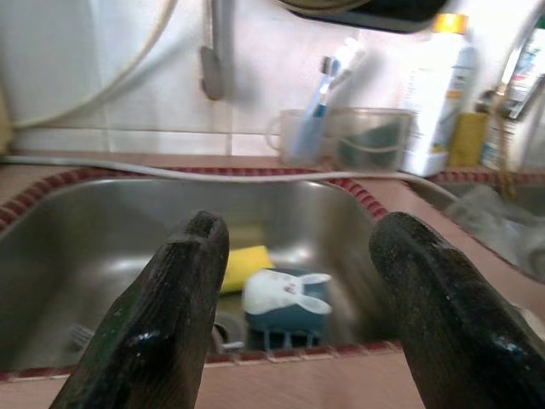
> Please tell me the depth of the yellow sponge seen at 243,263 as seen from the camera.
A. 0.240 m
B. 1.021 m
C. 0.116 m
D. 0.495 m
D
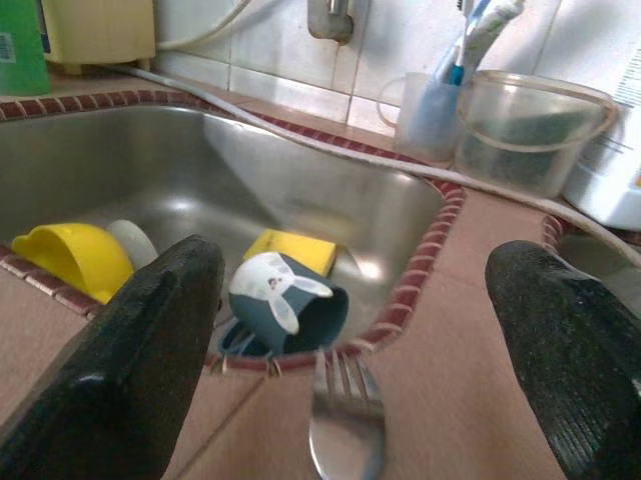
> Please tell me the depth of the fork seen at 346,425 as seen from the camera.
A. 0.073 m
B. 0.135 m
B
